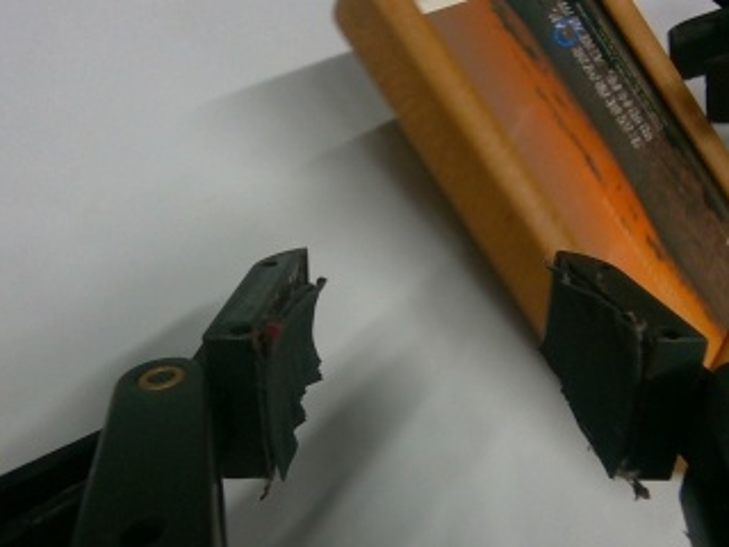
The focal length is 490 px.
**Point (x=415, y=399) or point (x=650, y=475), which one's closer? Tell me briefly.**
The nearer one is point (x=650, y=475).

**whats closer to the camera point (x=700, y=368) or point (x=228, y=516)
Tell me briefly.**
point (x=700, y=368)

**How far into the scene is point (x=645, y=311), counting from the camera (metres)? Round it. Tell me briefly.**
I'd say 0.07m.

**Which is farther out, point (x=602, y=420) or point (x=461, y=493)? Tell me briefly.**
It would be point (x=461, y=493).

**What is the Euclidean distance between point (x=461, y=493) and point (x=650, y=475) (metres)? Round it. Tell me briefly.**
Around 0.06m, point to point.

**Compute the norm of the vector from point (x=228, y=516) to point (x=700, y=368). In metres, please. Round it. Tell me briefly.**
Straight line: 0.10m.

